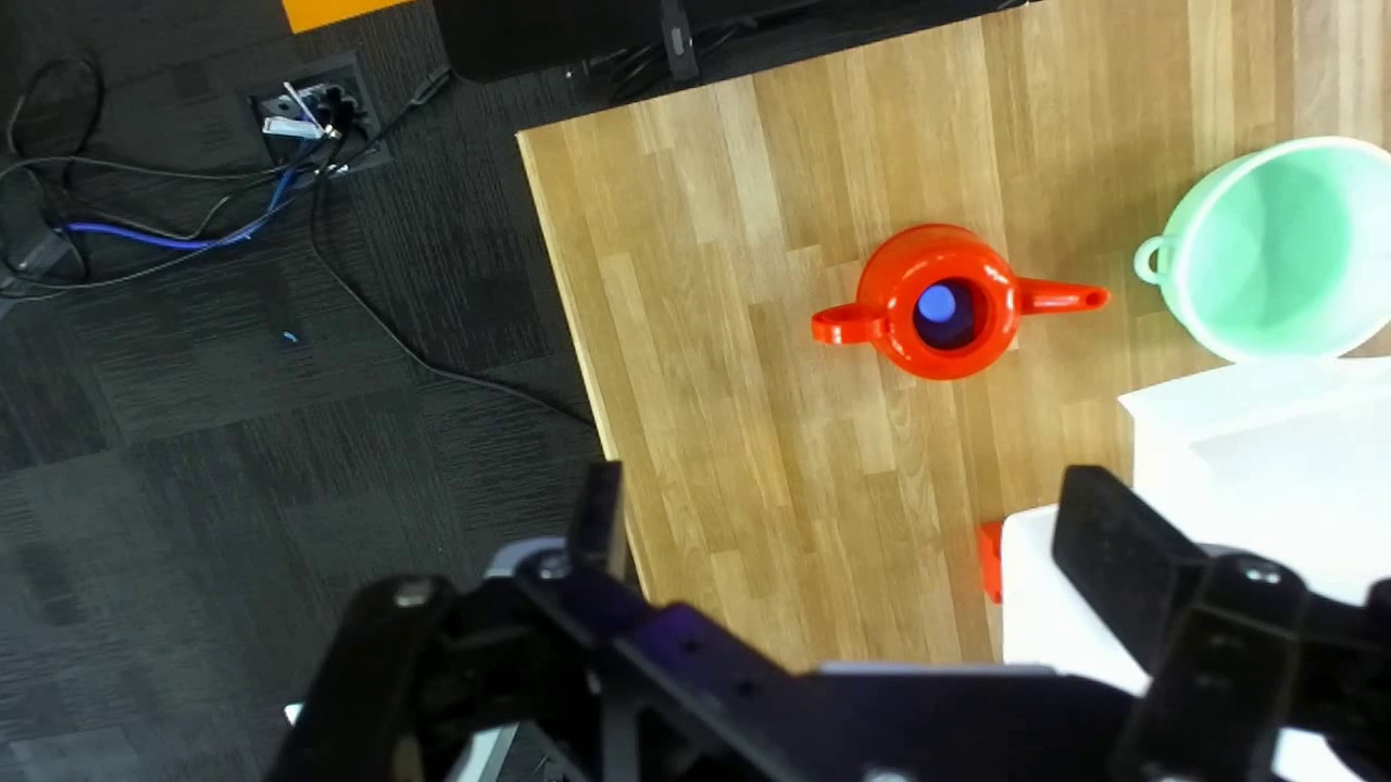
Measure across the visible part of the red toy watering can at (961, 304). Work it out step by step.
Real size ≈ 9.8 cm
Edges: (935, 378), (983, 242)
Size in pixels = √((983 − 935)² + (378 − 242)²) = 144 px
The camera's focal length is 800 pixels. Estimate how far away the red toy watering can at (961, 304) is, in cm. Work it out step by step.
Distance = focal length × real size / size in pixels = 800 × 9.8 / 144 = 54.4 cm
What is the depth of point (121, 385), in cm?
152.2
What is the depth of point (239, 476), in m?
1.563
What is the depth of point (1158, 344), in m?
0.631
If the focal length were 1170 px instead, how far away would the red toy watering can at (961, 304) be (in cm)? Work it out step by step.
Distance = focal length × real size / size in pixels = 1170 × 9.8 / 144 = 79.6 cm
